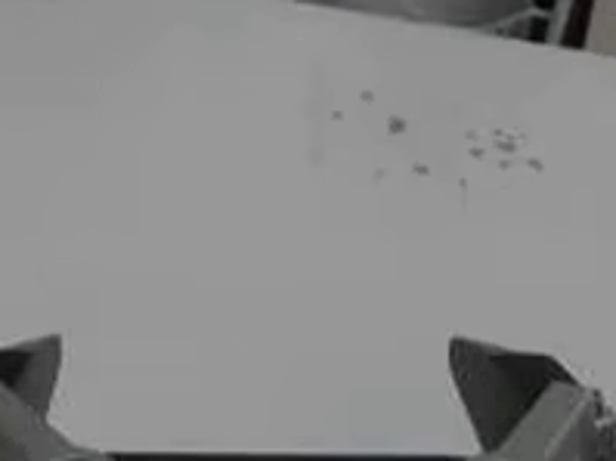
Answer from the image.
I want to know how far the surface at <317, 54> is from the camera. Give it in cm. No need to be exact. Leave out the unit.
57
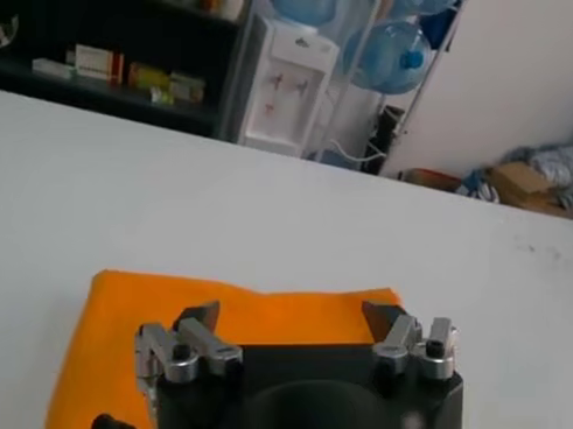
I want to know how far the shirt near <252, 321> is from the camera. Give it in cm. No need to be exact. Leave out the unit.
31
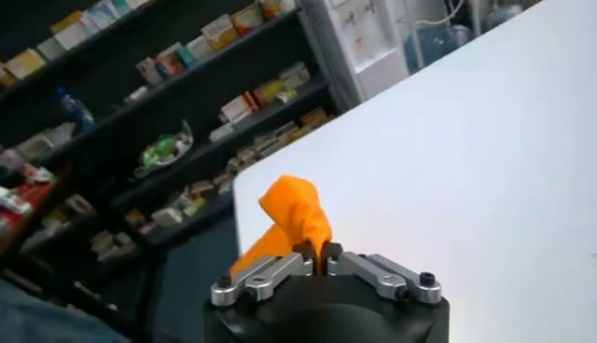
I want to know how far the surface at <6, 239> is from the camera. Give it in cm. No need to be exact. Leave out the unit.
104
